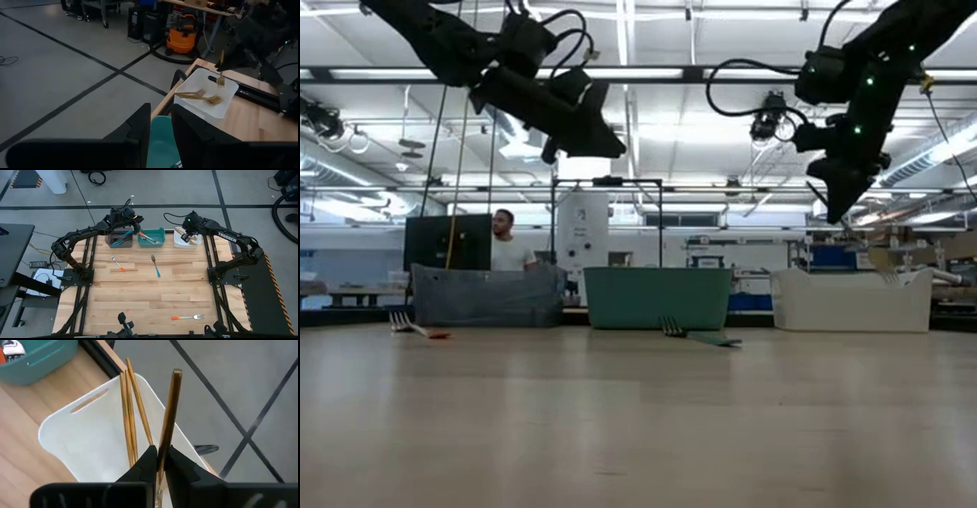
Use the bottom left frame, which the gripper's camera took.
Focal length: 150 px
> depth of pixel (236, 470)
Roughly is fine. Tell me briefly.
Approximately 57 in.
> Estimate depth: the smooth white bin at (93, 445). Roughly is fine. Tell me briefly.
It's about 9 in away.
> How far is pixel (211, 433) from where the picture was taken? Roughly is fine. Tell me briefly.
Depth: 55 in.
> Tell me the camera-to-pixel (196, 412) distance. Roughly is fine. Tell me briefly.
Close to 54 in.
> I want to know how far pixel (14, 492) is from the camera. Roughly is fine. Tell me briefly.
8 in or so.
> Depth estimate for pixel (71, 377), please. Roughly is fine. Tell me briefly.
It's about 10 in away.
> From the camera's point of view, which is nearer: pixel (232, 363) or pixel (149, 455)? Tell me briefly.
Pixel (149, 455) sits closer.
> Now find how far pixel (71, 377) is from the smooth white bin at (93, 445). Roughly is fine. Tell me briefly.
The distance is about 5 in.
